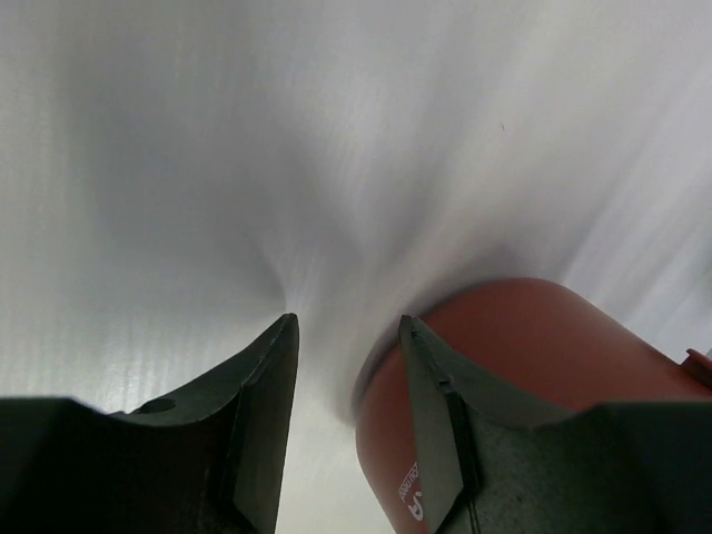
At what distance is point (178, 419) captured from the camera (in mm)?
62

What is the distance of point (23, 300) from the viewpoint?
0.354 feet

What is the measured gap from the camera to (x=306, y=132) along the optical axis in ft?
0.393

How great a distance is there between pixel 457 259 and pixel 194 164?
0.117 m

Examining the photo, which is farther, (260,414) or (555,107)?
(555,107)

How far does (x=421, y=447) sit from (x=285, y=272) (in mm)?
68

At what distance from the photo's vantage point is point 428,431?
0.102 metres

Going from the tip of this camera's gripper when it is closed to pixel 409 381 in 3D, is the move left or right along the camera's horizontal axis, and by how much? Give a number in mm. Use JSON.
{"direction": "right", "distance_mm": 19}

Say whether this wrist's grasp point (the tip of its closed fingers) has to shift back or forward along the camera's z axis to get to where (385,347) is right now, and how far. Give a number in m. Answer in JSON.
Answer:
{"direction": "forward", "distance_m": 0.048}

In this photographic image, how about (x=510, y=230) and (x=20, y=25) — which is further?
(x=510, y=230)

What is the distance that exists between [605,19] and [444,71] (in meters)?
0.070

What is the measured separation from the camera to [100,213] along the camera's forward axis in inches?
4.14

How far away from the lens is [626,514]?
35 mm

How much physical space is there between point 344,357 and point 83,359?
0.317 ft

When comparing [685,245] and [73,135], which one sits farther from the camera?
[685,245]

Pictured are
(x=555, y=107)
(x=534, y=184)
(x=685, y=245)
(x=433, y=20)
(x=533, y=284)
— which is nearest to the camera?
(x=433, y=20)

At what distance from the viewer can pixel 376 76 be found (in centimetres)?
12.0

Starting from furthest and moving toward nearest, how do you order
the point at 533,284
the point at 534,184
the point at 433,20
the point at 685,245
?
the point at 685,245 → the point at 533,284 → the point at 534,184 → the point at 433,20

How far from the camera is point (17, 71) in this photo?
8.3 centimetres

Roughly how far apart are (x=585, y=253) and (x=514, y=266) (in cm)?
6.0

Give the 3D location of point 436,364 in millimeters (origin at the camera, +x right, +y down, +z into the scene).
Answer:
(18, 22, 100)

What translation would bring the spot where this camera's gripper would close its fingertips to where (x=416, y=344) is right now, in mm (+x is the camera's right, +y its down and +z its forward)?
(18, 1, -28)

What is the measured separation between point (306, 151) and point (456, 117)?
0.054 m

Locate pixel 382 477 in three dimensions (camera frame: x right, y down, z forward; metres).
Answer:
(0.010, 0.085, 0.178)

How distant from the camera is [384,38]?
4.54 inches

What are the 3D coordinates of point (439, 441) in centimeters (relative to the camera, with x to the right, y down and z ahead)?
(1.7, 3.5, 8.9)

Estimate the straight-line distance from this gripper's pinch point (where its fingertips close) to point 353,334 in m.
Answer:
0.032
